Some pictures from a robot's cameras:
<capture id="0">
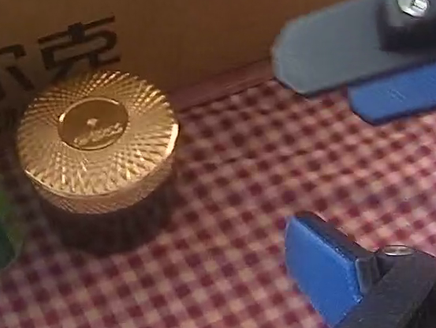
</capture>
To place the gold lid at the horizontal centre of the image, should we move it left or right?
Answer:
right
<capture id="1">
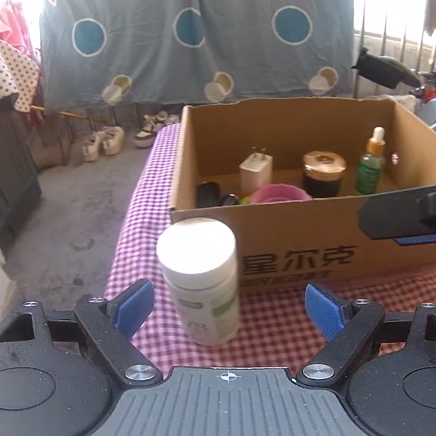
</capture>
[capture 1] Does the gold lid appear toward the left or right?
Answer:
right
